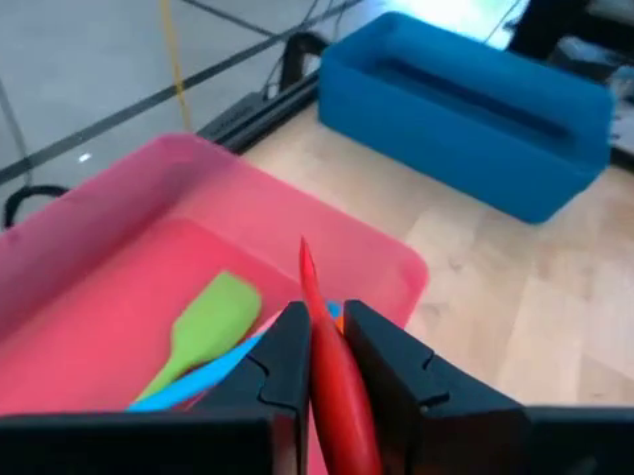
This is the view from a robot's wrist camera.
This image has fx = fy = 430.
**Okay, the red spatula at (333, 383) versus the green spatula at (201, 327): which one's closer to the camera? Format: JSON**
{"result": "red spatula"}

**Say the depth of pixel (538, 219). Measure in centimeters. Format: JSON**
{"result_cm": 38.4}

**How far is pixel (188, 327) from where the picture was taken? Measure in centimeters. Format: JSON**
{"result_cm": 24.4}

